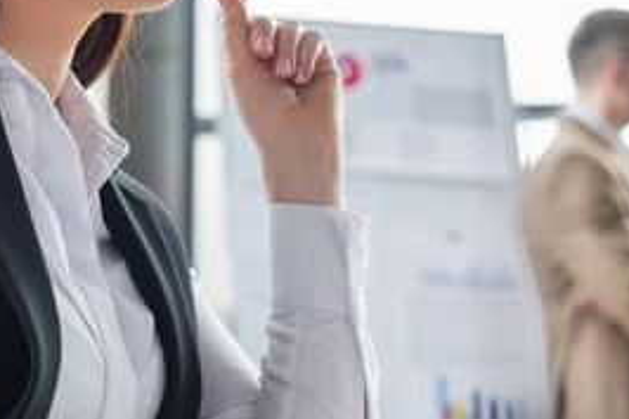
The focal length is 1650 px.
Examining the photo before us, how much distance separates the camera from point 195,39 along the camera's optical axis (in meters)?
4.63

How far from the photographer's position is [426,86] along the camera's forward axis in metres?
3.24

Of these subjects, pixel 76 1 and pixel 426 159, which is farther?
pixel 426 159

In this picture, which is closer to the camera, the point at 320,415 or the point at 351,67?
the point at 320,415

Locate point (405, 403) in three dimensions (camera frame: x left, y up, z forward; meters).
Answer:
(-0.17, -0.37, 3.16)

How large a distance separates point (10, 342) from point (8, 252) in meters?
0.07

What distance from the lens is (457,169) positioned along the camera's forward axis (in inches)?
127

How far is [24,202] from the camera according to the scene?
126cm

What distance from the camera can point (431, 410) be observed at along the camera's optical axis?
317cm

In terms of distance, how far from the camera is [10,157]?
128 cm

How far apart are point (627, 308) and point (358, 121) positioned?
0.81 metres

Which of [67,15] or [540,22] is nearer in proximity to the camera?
[67,15]

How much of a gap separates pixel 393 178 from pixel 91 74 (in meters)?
1.62

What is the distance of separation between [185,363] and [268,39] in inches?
14.0

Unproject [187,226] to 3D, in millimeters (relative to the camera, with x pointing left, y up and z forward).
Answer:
(344, -45, 4482)

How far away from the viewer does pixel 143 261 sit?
56.9 inches

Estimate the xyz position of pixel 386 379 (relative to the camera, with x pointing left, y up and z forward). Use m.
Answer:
(-0.14, -0.32, 3.15)

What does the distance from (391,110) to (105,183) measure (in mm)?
1763

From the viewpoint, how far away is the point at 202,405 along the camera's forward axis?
5.10ft

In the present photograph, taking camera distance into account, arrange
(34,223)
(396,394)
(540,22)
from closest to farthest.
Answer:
(34,223) → (396,394) → (540,22)

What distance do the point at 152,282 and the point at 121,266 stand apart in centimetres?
3

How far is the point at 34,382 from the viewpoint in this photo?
46.5 inches

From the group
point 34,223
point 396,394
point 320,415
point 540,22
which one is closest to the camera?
point 34,223
